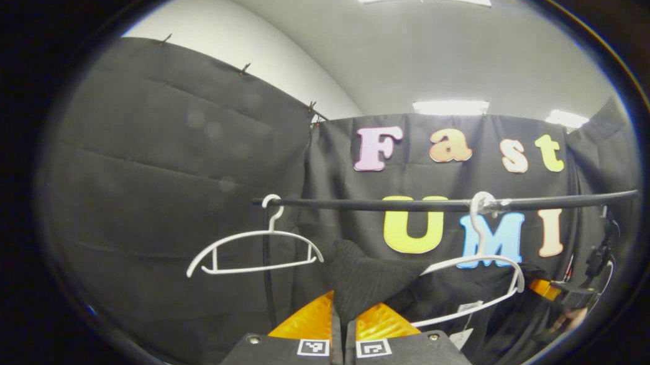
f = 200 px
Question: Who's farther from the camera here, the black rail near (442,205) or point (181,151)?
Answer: point (181,151)

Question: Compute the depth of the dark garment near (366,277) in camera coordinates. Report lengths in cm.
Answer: 12.2

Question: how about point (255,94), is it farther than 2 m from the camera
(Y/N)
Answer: N

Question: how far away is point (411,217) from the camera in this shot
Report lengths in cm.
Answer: 90.2

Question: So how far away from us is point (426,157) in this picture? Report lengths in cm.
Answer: 101.8

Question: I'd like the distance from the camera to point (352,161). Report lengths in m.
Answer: 1.211

